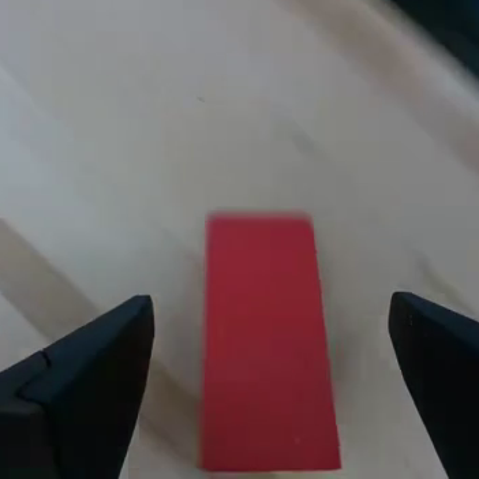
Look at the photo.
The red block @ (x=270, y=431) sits 1 in from the gripper's fingertips.
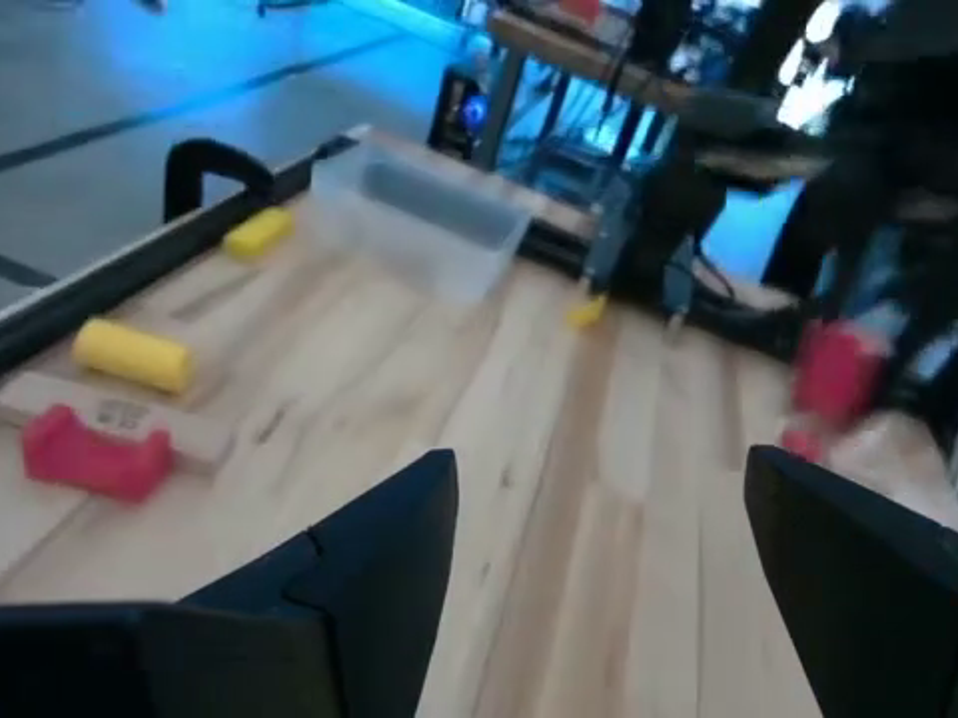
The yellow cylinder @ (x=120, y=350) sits 15 in from the gripper's fingertips.
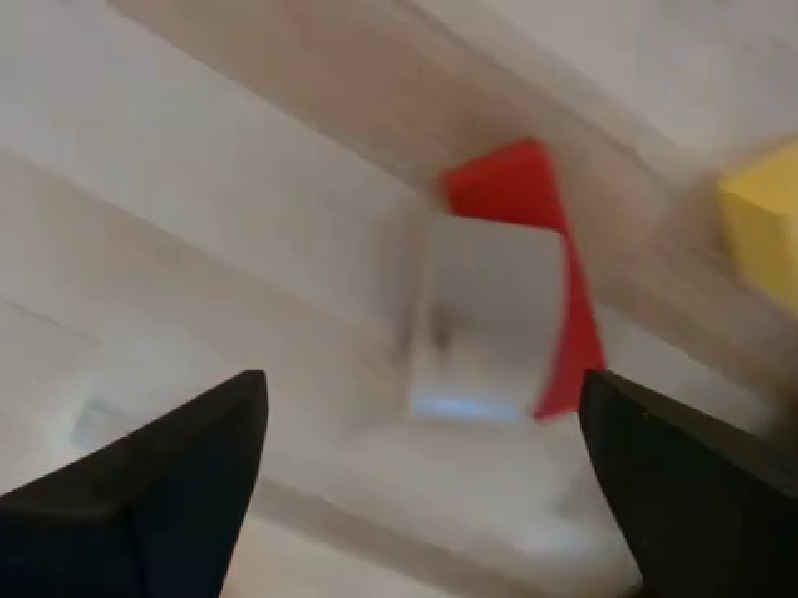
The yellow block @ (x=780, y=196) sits 4 in from the gripper's fingertips.
